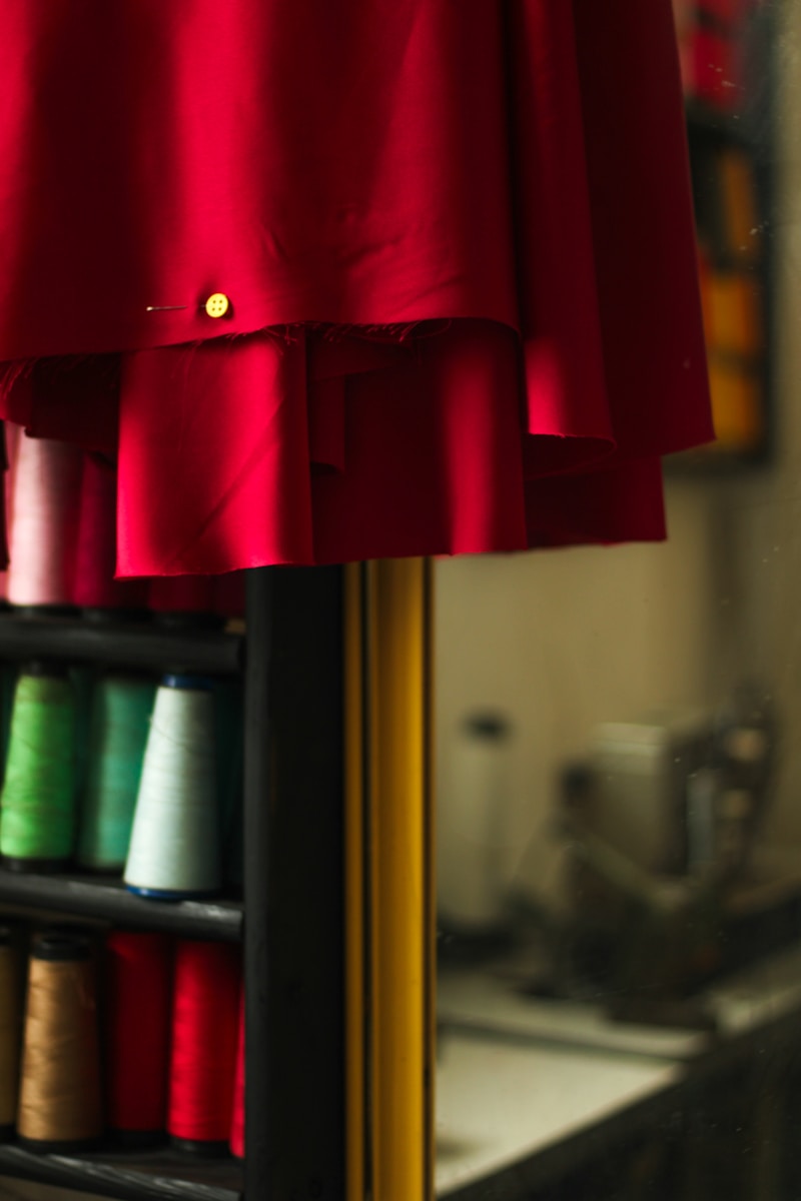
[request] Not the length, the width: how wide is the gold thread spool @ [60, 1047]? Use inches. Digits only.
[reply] 2.3
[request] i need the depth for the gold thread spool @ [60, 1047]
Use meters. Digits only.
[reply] 1.550
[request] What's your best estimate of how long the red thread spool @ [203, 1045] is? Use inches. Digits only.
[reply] 6.5
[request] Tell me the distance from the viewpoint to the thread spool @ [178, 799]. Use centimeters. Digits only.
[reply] 151.1
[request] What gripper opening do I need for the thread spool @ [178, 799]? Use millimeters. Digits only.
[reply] 62
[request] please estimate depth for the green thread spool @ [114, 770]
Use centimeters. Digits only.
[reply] 156.9
